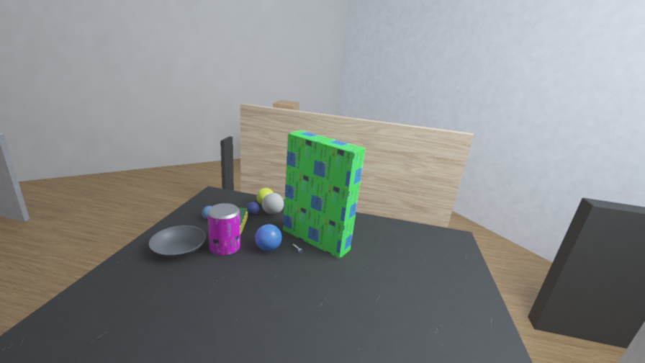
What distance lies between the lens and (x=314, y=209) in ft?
2.65

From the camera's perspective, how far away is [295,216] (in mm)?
857

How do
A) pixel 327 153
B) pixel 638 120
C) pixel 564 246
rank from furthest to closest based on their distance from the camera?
1. pixel 638 120
2. pixel 564 246
3. pixel 327 153

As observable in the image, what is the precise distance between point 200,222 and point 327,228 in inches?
14.70

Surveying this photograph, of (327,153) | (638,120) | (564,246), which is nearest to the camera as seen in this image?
(327,153)

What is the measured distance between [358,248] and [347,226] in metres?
0.11

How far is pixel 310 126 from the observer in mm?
1279

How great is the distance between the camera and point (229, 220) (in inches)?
28.95

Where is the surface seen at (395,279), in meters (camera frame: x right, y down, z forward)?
(0.174, 0.234, 0.748)

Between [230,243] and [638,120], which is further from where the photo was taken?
[638,120]

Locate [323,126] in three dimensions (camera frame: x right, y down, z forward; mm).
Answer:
(4, -222, 1268)

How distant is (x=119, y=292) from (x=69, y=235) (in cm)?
220.1

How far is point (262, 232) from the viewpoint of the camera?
0.78m

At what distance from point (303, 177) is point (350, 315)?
13.46 inches

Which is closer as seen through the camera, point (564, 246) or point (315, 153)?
point (315, 153)

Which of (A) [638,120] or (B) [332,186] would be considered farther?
(A) [638,120]

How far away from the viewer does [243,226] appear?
0.90 m

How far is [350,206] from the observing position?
30.11 inches

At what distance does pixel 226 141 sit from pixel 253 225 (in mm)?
1588

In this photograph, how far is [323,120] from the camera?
1.26 metres

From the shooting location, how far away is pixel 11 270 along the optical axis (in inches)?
75.85

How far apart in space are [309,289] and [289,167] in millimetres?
310

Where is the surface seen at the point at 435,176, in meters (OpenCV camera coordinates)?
(0.450, -0.019, 1.255)
